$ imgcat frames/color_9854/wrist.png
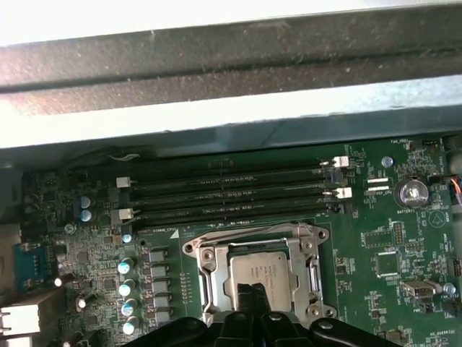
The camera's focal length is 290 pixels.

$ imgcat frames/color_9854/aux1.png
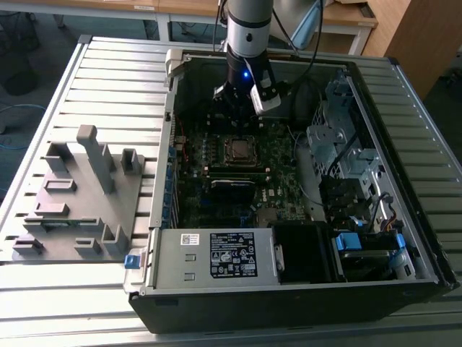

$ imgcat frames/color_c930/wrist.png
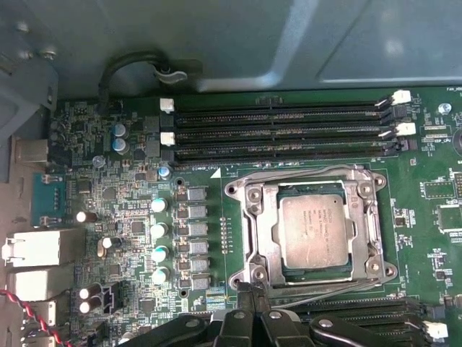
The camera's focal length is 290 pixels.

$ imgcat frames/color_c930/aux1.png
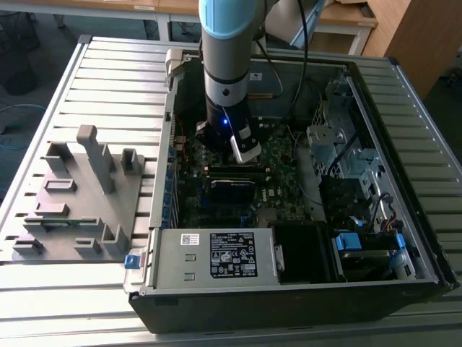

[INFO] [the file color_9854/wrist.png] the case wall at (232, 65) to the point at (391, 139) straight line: 191 millimetres
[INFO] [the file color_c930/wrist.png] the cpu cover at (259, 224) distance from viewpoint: 170 millimetres
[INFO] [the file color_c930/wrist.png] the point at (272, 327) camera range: 98 millimetres
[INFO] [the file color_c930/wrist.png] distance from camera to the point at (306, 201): 170 millimetres
